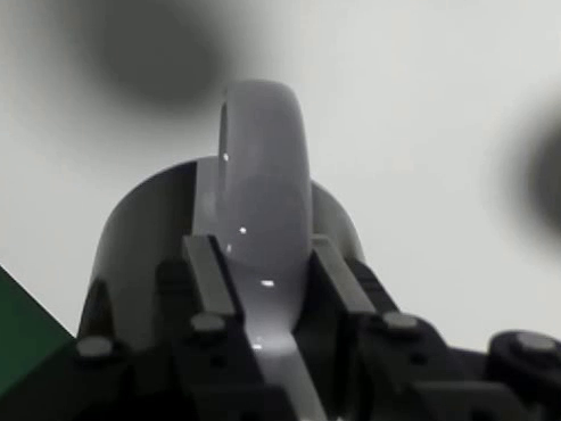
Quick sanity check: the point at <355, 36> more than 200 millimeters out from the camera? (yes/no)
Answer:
yes
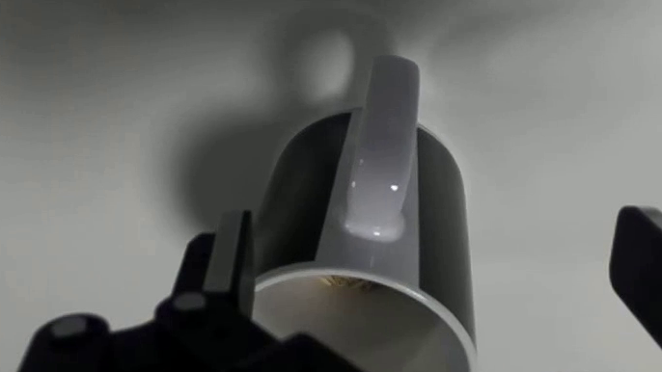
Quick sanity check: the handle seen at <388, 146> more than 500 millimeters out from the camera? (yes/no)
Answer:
no
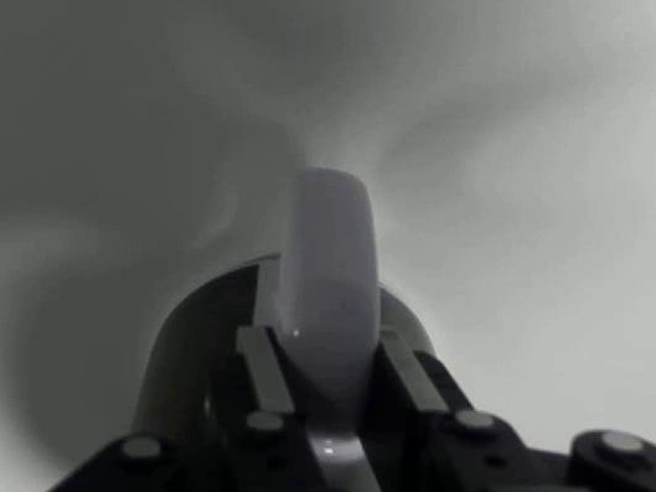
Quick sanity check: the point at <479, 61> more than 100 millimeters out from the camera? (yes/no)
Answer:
yes
